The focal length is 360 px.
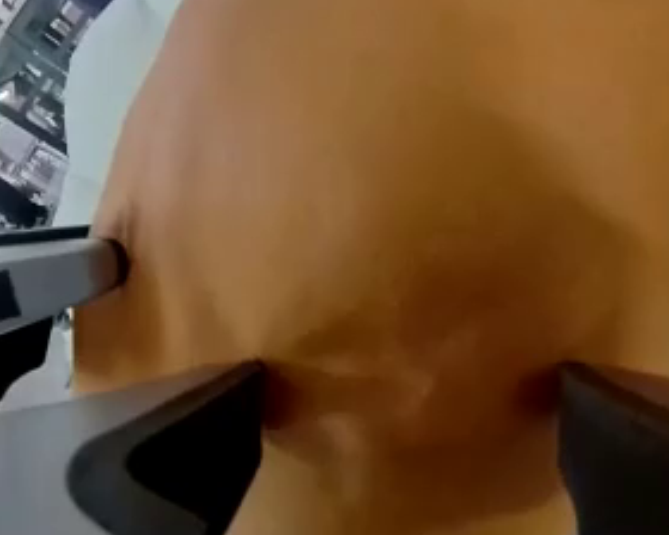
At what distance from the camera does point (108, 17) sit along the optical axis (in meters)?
0.343

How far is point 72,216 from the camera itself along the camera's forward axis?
17.02 inches

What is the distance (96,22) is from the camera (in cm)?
34.8

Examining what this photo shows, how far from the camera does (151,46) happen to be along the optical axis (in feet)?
1.130

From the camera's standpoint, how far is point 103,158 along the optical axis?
15.30 inches

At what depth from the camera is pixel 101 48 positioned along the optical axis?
13.93 inches

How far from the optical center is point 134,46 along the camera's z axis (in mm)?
347
